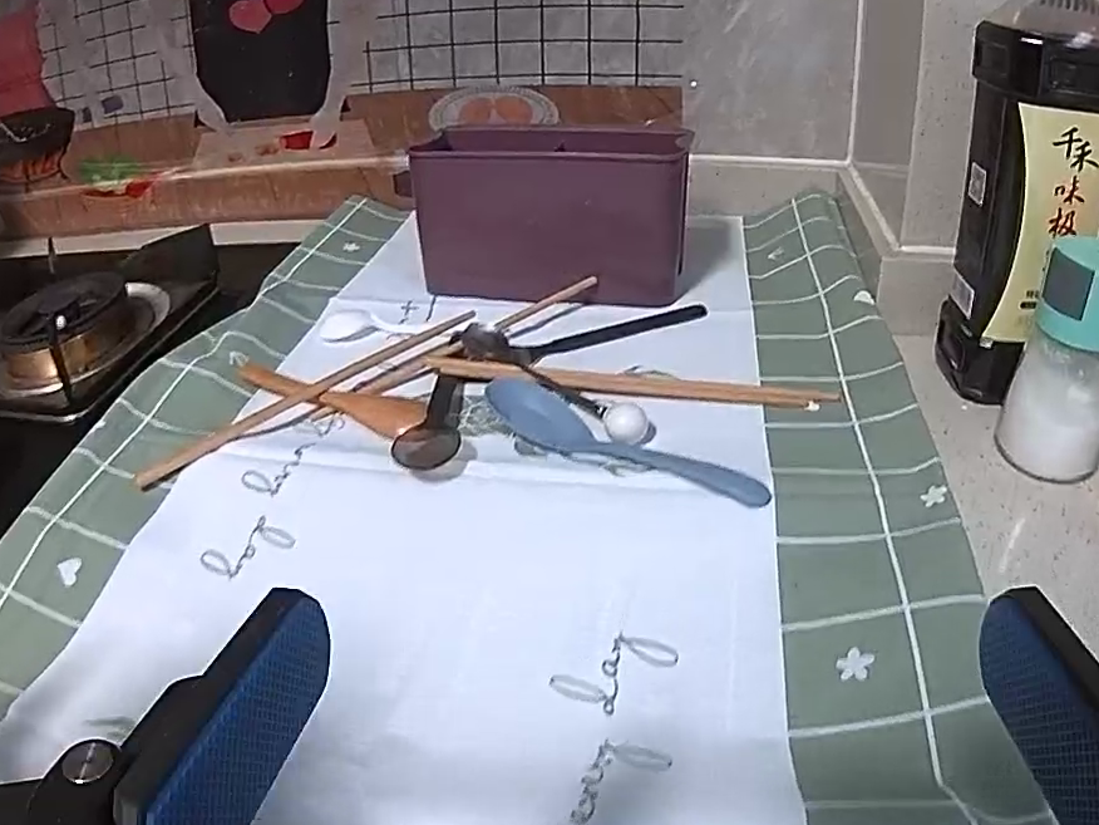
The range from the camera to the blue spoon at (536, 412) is thirty-nine centimetres.
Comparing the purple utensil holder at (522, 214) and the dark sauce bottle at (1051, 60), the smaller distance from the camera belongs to the dark sauce bottle.
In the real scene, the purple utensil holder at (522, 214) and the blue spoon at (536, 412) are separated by sixteen centimetres, point to point.
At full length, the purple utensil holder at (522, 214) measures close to eighteen centimetres.
